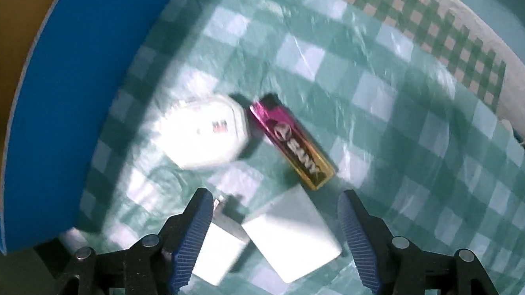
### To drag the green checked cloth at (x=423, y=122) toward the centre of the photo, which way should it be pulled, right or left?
left

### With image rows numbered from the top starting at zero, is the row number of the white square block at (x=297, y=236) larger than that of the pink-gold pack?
yes

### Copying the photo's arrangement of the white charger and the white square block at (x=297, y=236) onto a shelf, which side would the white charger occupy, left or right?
left

